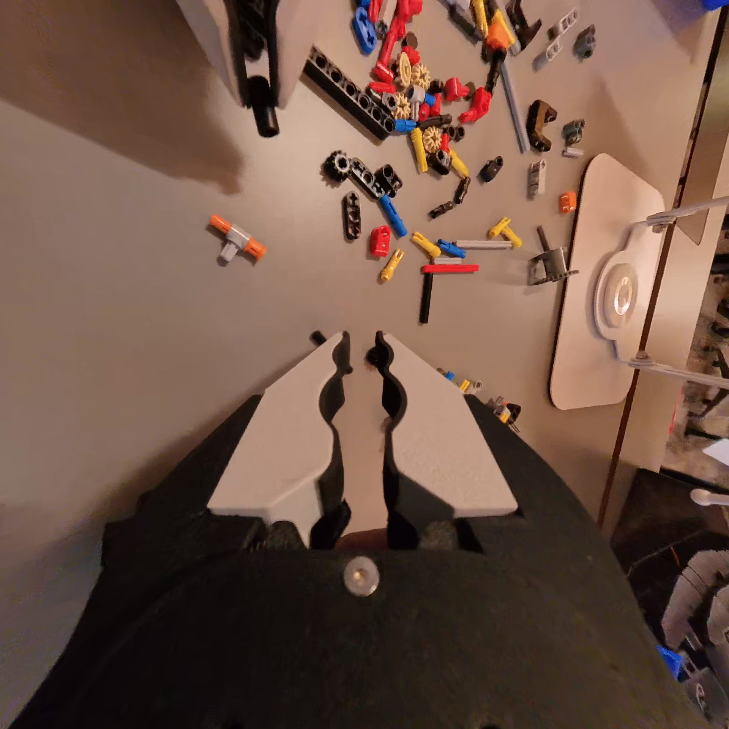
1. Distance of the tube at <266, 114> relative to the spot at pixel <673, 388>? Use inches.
23.6
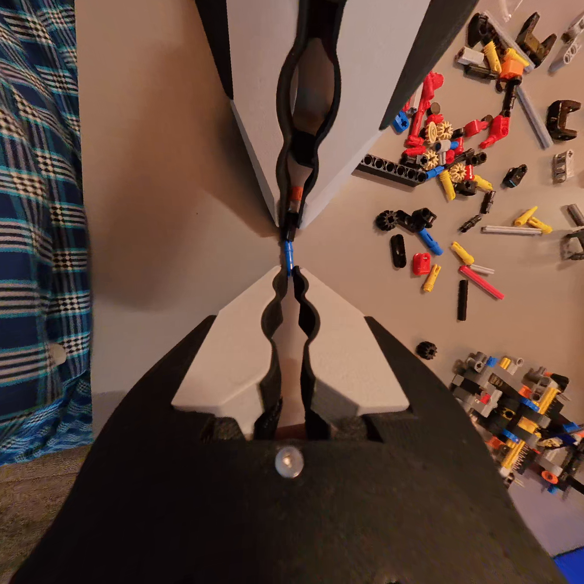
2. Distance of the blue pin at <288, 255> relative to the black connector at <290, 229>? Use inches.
0.6
